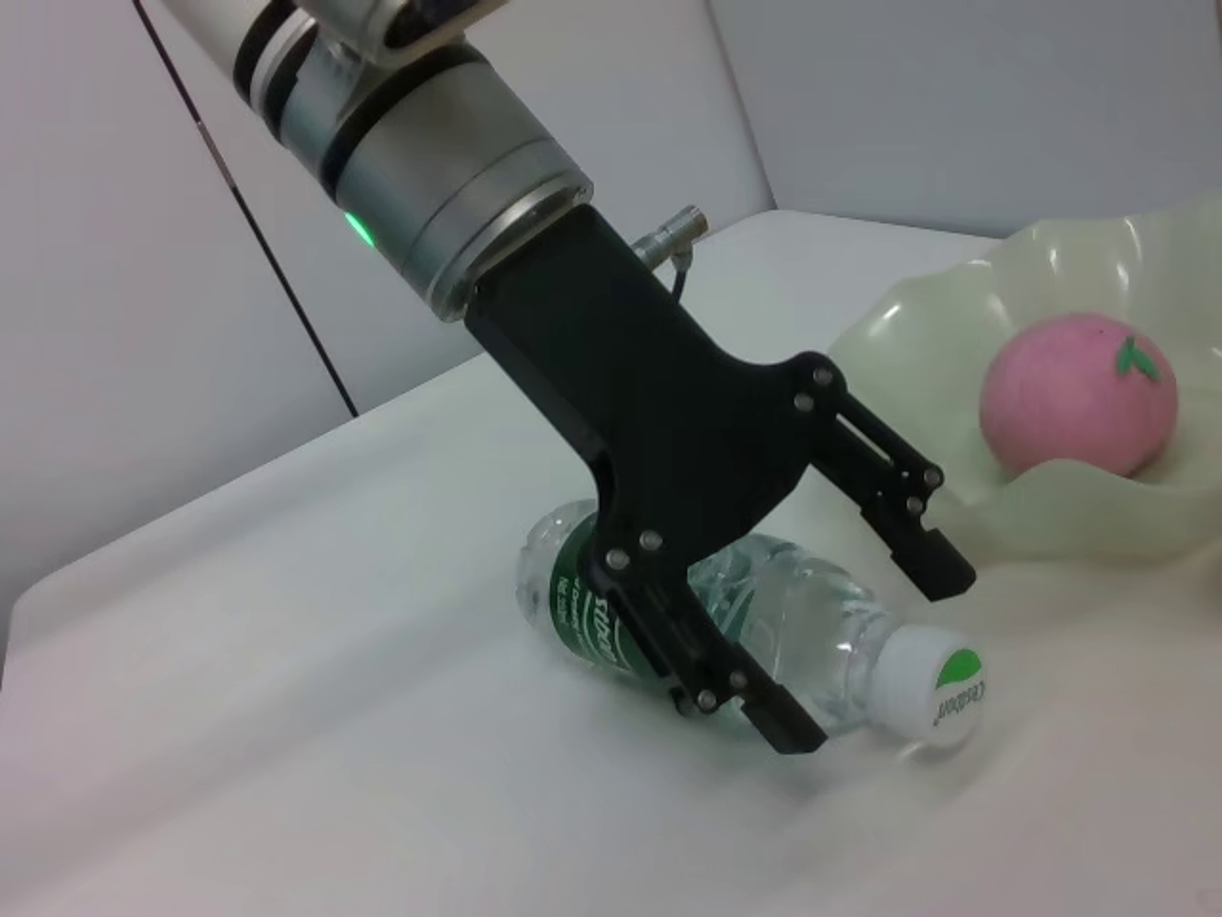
Input: Confirm or deny: the cap is wider than 0.043 m. Yes or no?
Output: no
Input: Checking: how far is the cap at pixel (927,686) from the bottle at pixel (860,667)? Round it.
Output: 0.02 m
